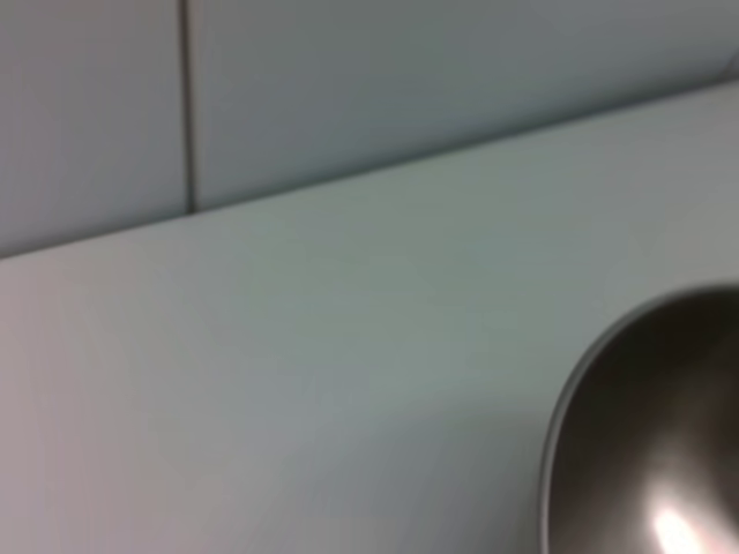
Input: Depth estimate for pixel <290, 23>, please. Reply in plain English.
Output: I'd say 31 cm.
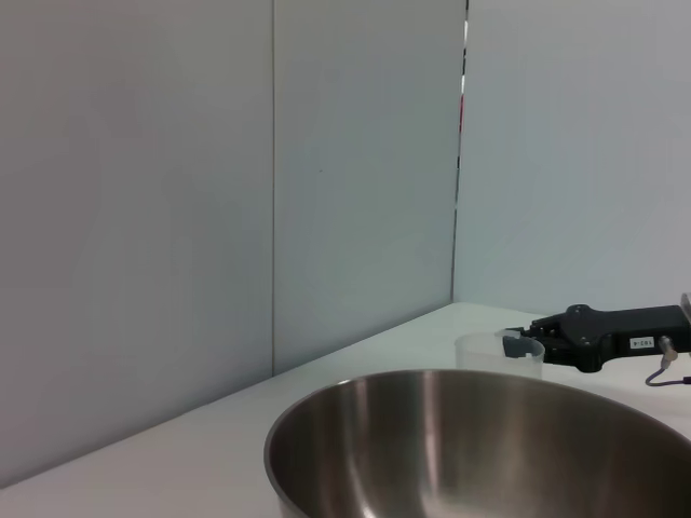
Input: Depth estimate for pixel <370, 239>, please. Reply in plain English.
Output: I'd say 81 cm.
